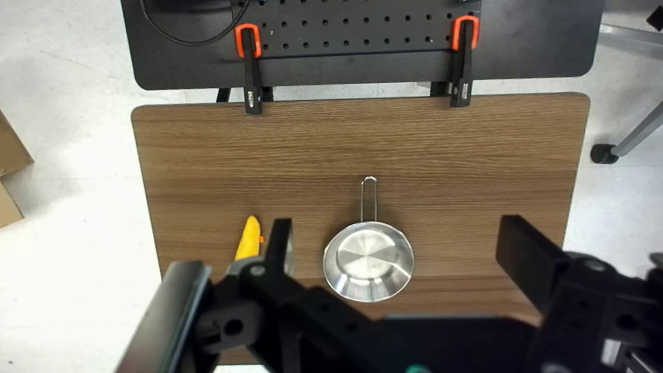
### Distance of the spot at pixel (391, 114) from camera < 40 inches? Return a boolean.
True

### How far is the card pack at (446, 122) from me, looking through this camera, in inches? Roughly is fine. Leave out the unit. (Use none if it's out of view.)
none

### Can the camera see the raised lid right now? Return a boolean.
False

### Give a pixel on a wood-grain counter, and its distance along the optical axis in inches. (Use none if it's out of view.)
(415, 140), 21 inches

